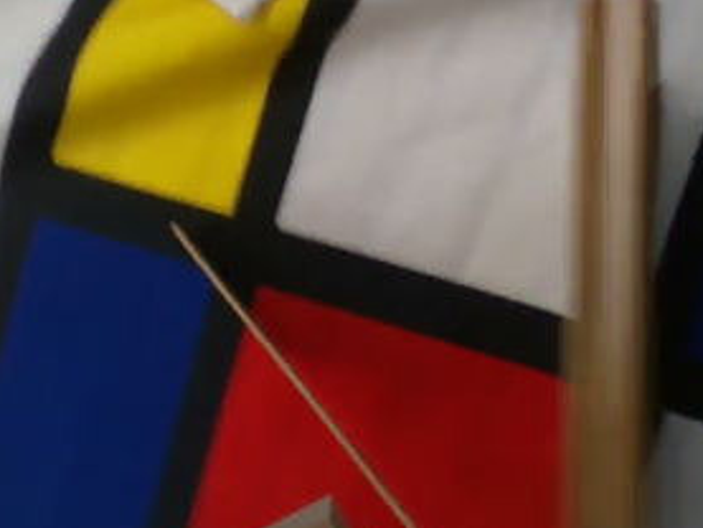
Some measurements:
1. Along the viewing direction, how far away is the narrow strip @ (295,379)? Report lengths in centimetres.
I'd say 50.9 centimetres.
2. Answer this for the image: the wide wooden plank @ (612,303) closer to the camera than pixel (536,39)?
Yes.
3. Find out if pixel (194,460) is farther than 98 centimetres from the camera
No.
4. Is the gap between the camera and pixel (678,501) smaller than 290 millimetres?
No.
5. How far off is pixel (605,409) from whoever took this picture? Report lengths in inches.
About 10.0 inches from the camera.
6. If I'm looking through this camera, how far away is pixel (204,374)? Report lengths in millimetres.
513 millimetres from the camera.
